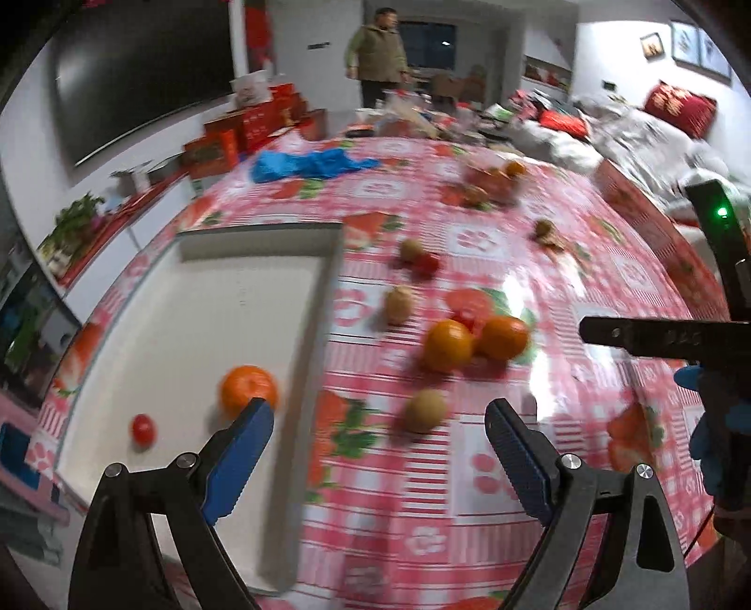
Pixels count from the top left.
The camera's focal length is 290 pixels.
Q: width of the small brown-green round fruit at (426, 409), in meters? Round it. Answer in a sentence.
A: In reality, the small brown-green round fruit at (426, 409) is 0.03 metres wide.
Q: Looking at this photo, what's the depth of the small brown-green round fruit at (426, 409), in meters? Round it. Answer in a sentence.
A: The depth at the small brown-green round fruit at (426, 409) is 0.16 metres.
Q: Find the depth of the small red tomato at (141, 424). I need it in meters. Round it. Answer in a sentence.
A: Measured from the camera, the small red tomato at (141, 424) is 0.14 metres away.
